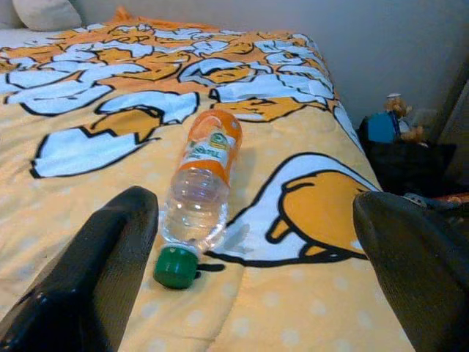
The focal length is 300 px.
the plastic bottle distance from lens	9.7 in
the plastic bottle grasp width	2.1 in
